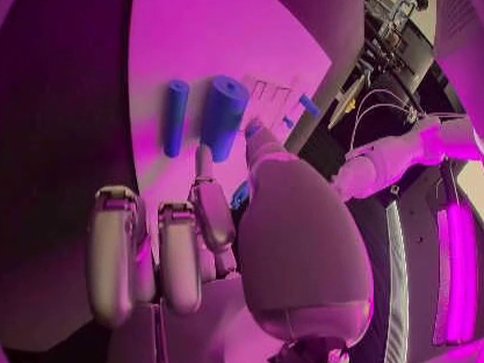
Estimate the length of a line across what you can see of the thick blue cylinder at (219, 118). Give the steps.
Actual size ~ 3.2 cm
Edge pixels: (203, 113), (238, 125)
Size in pixels = sqrt((238 - 203)**2 + (125 - 113)**2) = 37 px
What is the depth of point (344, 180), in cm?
34.3
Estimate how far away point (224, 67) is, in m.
0.120
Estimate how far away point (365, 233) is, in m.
1.392
